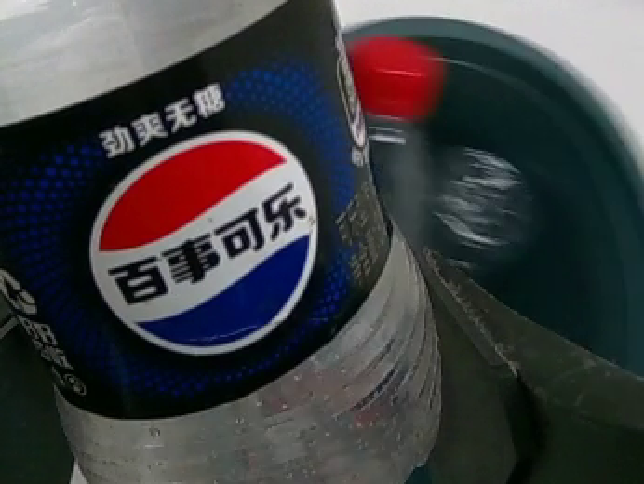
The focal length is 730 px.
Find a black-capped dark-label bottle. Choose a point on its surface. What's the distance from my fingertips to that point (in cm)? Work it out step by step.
Where the fingertips would meet: at (253, 264), depth ≈ 14.9 cm
Black-capped dark-label bottle: at (179, 229), depth ≈ 8.1 cm
Forward = object depth - fingertip depth = 8.1 - 14.9 = -6.8 cm
Right of the fingertips ≈ -0.6 cm
Down from the fingertips ≈ -1.1 cm
Straight-line distance = sqrt(forward^2 + right^2 + down^2) = sqrt((-6.8)^2 + (-0.6)^2 + (-1.1)^2) = 6.9 cm
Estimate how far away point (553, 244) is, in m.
0.364
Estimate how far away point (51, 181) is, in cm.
7.7
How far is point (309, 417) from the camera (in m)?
0.096
